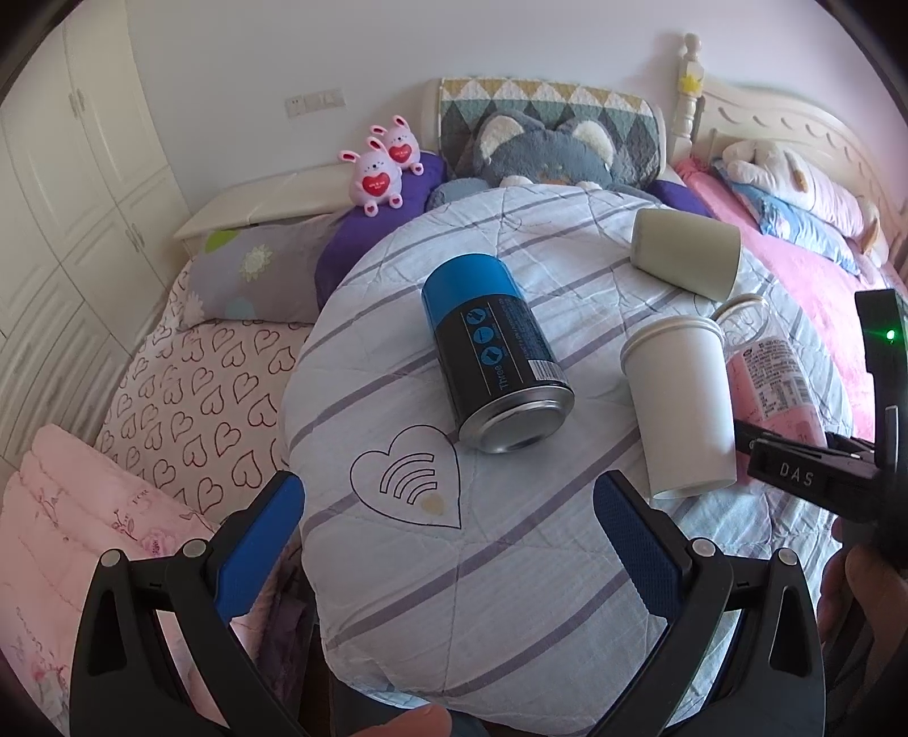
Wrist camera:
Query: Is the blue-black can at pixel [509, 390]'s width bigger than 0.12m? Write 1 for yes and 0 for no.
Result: 0
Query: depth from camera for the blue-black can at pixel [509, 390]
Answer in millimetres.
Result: roughly 162mm
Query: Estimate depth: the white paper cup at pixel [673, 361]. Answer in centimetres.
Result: roughly 16.6cm
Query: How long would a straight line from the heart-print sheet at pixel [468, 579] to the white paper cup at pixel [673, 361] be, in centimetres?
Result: roughly 16.2cm
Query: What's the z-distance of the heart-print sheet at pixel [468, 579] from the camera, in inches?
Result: roughly 6.3in
